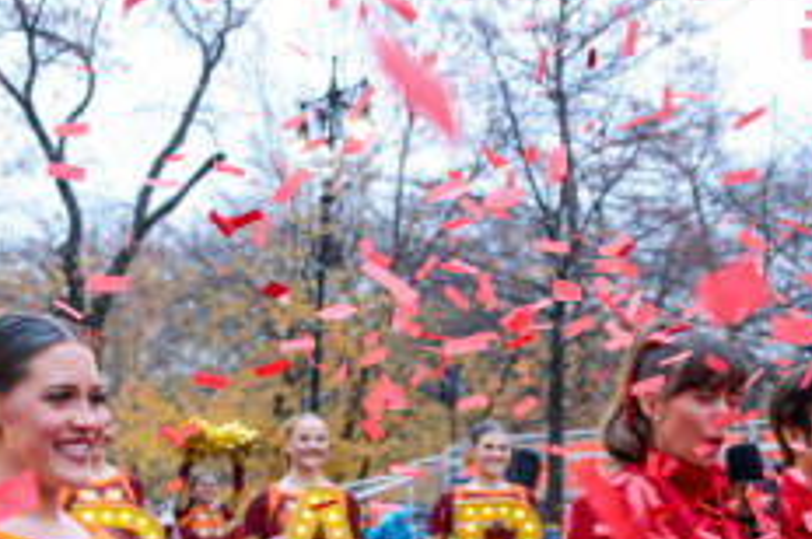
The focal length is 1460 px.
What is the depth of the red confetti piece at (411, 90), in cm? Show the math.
Opposite edges: (374, 32), (458, 135)
Actual size ≈ 41.4 cm
Size in pixels = √((458 - 374)² + (135 - 32)²) = 133 px
Depth = focal length × actual size / size in pixels = 1460 × 41.4 / 133 = 454.5 cm
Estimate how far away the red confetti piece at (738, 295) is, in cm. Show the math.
Opposite edges: (701, 311), (766, 274)
Actual size ≈ 21.0 cm
Size in pixels = √((766 - 701)² + (311 - 274)²) = 75 px
Depth = focal length × actual size / size in pixels = 1460 × 21.0 / 75 = 408.8 cm
